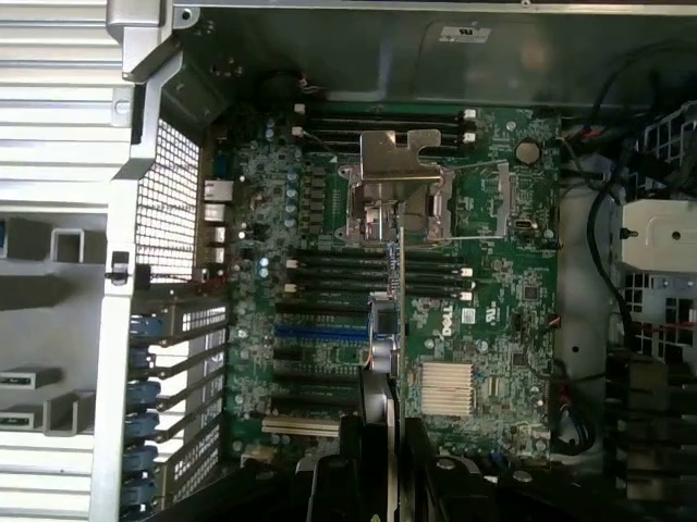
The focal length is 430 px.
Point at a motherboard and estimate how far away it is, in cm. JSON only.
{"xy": [487, 307], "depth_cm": 37.2}
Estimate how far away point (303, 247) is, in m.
0.381
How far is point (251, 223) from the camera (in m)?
0.384
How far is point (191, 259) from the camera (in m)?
0.326
